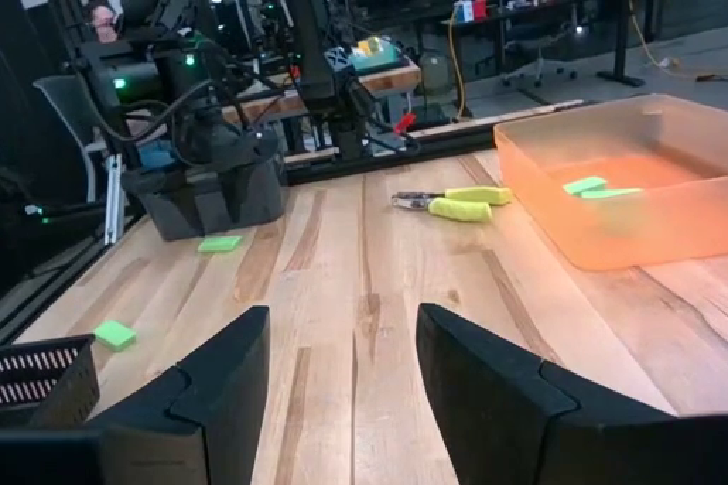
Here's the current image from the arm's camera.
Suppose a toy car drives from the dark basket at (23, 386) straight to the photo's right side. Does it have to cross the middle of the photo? yes
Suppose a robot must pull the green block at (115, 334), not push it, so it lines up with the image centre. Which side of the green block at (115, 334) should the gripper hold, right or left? right
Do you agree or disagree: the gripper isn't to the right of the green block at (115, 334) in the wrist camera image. disagree
